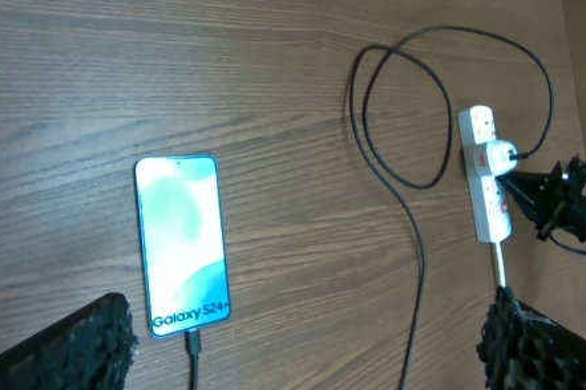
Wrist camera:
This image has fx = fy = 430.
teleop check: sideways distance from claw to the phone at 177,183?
left: 12.8 centimeters

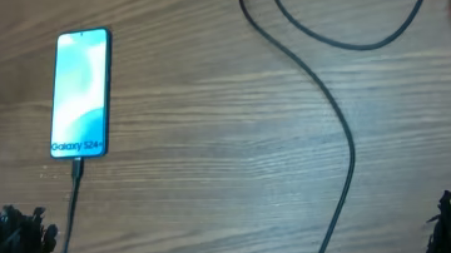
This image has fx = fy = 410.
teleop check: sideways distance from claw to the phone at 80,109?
left: 19.1 centimeters

